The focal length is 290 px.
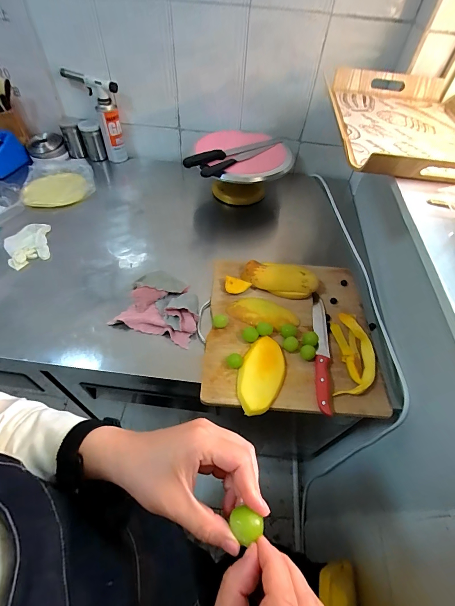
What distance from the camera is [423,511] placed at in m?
0.462

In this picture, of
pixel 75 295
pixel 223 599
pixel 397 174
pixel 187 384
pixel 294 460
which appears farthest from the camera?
pixel 294 460

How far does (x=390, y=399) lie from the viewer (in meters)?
0.536

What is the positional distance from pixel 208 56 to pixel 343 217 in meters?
0.607

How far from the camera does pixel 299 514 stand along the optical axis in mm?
1058

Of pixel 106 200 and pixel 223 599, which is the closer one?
pixel 223 599

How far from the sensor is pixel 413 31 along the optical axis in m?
0.716

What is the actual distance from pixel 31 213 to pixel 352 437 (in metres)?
1.049

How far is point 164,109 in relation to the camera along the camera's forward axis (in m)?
0.904

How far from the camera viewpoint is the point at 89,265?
717mm

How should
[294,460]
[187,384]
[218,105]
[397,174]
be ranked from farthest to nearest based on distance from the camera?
1. [294,460]
2. [218,105]
3. [187,384]
4. [397,174]

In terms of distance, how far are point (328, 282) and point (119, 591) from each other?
0.627 m

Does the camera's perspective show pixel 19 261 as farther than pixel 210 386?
Yes

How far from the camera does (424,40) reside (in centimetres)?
64.4

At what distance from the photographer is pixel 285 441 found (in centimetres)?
91.0

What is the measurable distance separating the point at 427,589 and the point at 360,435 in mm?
268

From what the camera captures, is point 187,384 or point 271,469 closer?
point 187,384

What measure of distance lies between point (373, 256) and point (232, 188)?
0.438m

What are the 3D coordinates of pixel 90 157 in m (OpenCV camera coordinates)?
(-0.475, -0.505, 1.013)

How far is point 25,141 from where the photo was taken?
93.9 centimetres

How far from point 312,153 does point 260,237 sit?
1.153ft

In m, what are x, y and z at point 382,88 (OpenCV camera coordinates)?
(0.368, -0.510, 0.694)

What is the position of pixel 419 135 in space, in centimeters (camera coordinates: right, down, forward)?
(37.3, -32.6, 56.9)
